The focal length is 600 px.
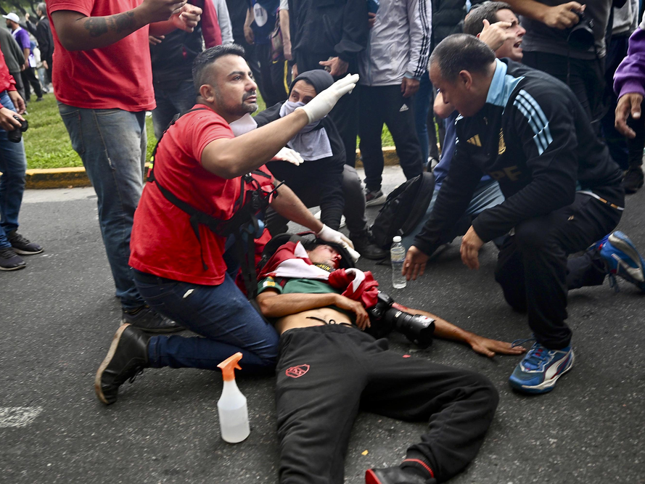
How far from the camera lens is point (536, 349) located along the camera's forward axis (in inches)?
102

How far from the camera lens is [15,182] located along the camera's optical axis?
4.47 metres

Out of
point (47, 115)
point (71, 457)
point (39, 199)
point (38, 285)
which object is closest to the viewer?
point (71, 457)

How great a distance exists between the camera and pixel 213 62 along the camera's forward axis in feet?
9.09

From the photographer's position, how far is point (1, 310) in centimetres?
378

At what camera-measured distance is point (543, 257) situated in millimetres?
2528

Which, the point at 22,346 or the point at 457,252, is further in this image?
the point at 457,252

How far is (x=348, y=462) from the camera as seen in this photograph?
220cm

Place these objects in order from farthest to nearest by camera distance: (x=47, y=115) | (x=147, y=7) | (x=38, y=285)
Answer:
(x=47, y=115) → (x=38, y=285) → (x=147, y=7)

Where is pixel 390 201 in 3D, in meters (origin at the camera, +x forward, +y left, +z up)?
(4.24, -0.48, 0.29)

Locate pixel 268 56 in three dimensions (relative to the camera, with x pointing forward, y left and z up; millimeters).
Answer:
(6559, 592, 2012)

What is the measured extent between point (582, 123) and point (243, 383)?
1.92 m

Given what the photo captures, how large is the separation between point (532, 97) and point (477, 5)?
7.57 ft

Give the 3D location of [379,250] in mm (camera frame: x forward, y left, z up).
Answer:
(4257, -399, -61)

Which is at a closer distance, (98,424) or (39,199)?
(98,424)

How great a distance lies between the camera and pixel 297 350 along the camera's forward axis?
101 inches

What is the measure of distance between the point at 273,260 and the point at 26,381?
1355mm

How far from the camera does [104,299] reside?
12.7 feet

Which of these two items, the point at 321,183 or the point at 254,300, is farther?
the point at 321,183

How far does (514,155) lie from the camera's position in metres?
2.74

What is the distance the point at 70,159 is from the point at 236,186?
599 cm

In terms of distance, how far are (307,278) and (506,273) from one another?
1.03 m

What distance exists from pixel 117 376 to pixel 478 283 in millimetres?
2161
